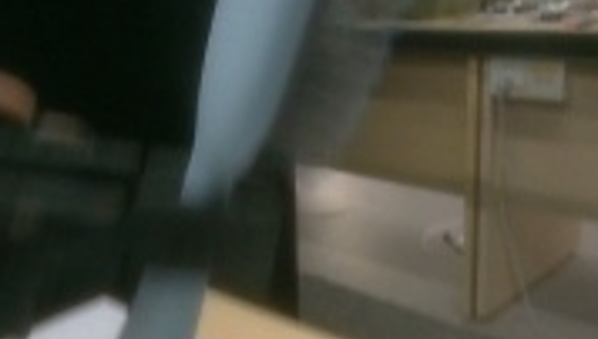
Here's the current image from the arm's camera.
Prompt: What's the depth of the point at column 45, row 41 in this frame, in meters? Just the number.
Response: 1.476

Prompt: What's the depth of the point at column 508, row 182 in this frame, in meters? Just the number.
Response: 1.785

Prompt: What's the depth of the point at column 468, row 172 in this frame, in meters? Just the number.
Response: 1.809

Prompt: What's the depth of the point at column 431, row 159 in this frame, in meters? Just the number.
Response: 1.869

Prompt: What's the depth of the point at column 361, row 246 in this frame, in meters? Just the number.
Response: 2.417

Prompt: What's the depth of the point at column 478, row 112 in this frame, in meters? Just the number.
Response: 1.749

